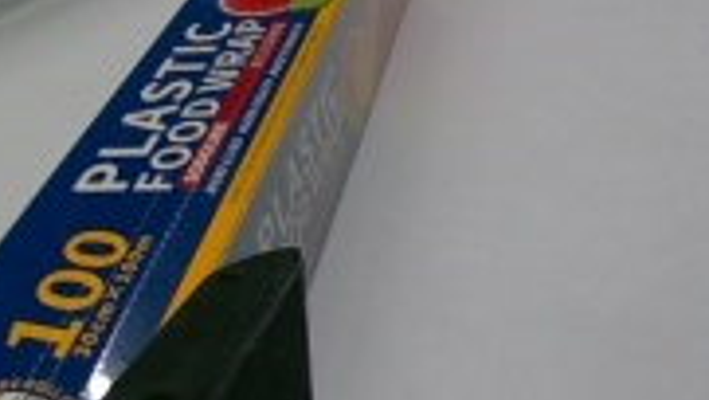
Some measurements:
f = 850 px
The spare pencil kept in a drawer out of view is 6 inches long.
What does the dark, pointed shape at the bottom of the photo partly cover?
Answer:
It partly covers a box of plastic food wrap.
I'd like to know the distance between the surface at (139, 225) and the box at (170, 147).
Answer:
~30 mm.
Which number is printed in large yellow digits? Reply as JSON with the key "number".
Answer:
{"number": 100}
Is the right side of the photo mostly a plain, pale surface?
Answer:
Yes, the right side is mostly a plain, pale surface.
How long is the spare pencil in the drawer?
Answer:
6 inches
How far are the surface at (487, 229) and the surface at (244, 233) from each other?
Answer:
~100 mm.
